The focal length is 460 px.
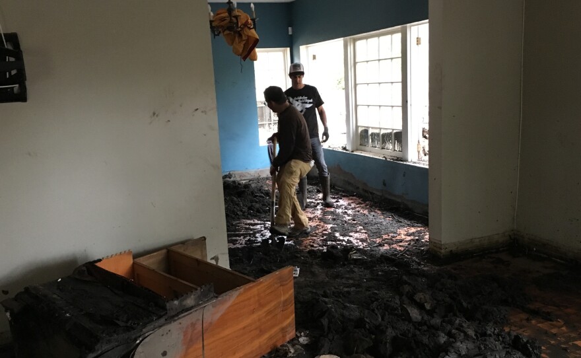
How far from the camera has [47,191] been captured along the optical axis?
2.58 metres

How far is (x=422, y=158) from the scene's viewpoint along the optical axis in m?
5.25

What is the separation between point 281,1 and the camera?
7277 mm

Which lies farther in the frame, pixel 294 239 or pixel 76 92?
pixel 294 239

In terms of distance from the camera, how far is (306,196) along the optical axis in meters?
5.87

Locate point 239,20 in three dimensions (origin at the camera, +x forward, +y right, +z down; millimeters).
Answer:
(3566, -396, -1229)

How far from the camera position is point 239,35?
3.64 meters

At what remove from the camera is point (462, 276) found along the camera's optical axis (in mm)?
3453

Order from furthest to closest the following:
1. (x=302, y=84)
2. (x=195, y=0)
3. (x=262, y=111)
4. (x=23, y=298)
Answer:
(x=262, y=111) → (x=302, y=84) → (x=195, y=0) → (x=23, y=298)

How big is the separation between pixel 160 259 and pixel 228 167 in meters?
4.64

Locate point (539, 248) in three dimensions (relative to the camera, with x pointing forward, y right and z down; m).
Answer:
(3.80, 2.06, 0.58)

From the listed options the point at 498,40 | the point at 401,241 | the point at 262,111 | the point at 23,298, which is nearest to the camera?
the point at 23,298

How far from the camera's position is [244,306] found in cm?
230

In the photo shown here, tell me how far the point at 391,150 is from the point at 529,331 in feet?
10.8

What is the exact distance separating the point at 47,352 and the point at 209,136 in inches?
58.7

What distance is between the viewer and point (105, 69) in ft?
8.66

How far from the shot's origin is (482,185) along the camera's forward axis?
384 centimetres

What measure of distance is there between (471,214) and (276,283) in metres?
2.11

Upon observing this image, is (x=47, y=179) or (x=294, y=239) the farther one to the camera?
(x=294, y=239)

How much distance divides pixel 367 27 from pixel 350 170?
1.88 metres

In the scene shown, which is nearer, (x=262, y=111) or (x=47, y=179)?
(x=47, y=179)

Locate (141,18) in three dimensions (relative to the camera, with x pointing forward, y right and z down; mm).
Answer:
(2691, -870, -939)

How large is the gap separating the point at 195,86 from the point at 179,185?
64cm
